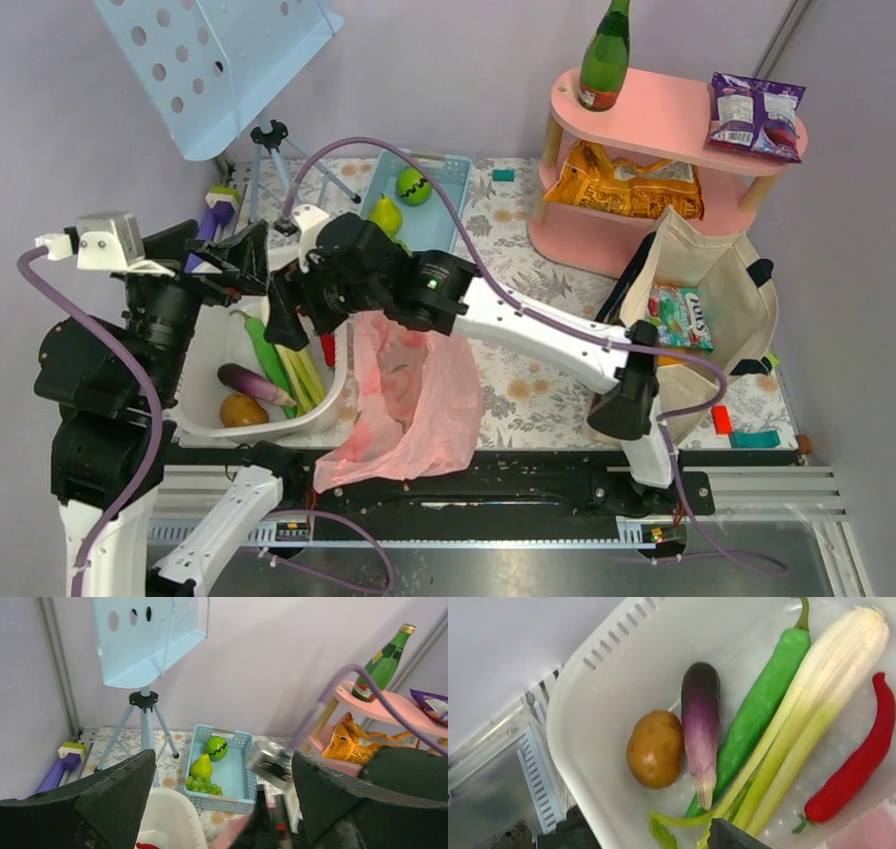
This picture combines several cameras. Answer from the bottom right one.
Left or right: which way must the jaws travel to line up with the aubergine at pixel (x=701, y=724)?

right

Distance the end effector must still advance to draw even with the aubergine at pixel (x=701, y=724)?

22.4 centimeters

